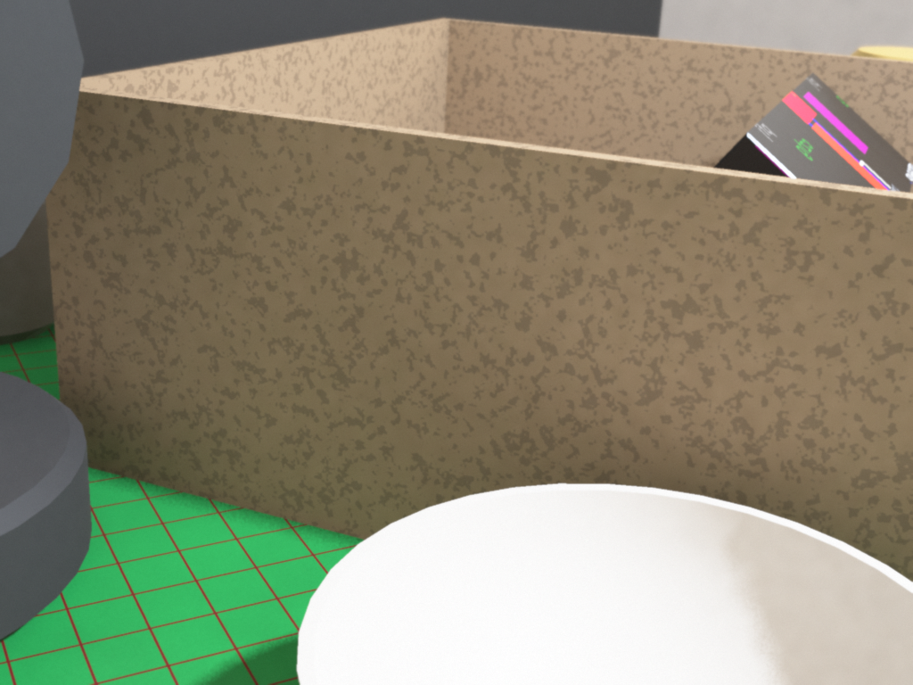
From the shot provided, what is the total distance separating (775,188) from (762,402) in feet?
0.172

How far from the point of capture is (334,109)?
49.7 cm

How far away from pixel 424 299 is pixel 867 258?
4.39 inches

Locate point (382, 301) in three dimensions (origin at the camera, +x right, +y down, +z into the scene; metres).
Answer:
(-0.020, -0.011, 0.317)

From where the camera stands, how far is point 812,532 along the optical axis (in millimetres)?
267

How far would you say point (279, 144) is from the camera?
314 millimetres

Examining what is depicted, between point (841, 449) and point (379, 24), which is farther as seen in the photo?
point (379, 24)

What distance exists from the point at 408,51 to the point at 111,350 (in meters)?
0.255

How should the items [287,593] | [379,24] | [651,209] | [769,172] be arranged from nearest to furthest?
[651,209]
[287,593]
[769,172]
[379,24]

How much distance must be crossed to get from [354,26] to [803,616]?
0.666 m

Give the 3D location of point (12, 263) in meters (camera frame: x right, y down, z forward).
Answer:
(-0.173, -0.031, 0.458)

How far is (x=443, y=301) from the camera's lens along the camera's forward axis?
0.310 m

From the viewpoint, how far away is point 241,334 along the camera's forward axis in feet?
1.110

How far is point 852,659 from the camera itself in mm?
256

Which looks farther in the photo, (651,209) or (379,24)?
(379,24)

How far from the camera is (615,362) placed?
0.297 meters

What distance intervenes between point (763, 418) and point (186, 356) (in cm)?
16.7

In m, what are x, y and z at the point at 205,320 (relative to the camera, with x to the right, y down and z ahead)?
(-0.073, -0.006, 0.342)

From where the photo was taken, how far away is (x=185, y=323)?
345 millimetres

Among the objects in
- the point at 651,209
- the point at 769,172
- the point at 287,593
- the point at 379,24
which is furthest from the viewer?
the point at 379,24

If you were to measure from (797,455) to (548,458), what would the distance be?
64mm

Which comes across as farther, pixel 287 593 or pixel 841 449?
pixel 287 593

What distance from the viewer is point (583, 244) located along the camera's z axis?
29.0cm
